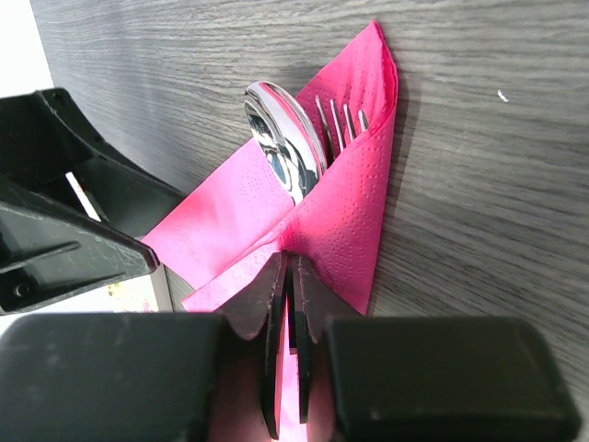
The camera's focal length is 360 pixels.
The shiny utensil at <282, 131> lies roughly 5.8 cm from the fingertips.
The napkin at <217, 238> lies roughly 6.2 cm from the fingertips.
